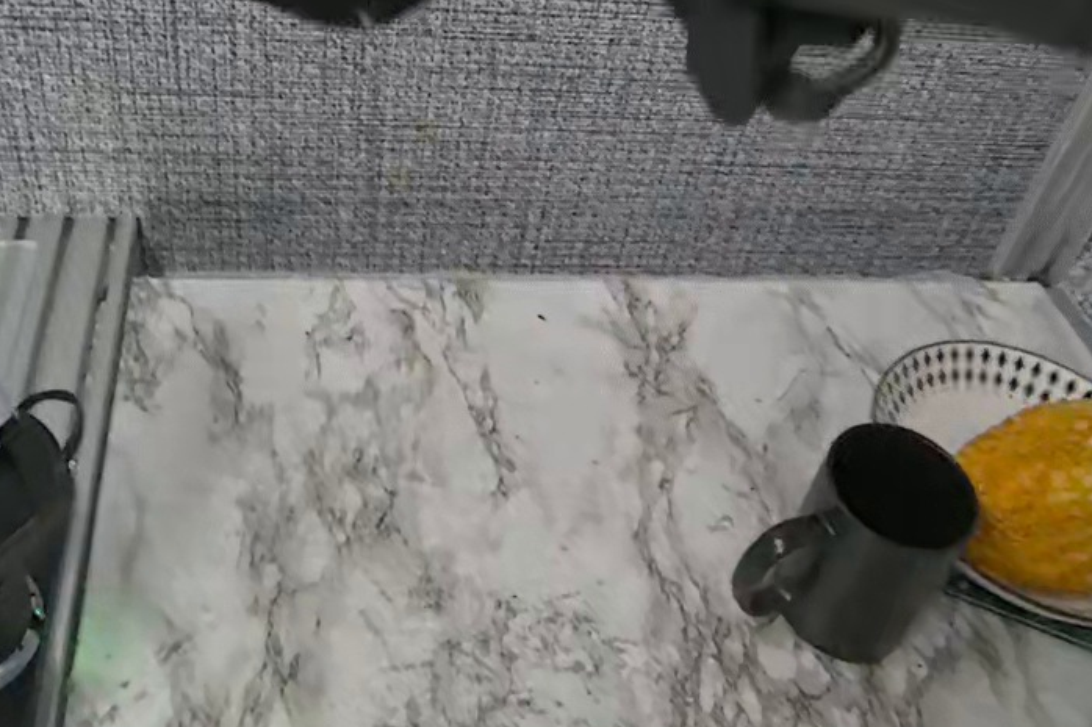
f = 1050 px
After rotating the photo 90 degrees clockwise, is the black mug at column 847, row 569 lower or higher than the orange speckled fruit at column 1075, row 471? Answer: higher
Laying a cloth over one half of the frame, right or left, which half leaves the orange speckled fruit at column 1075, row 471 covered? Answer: right
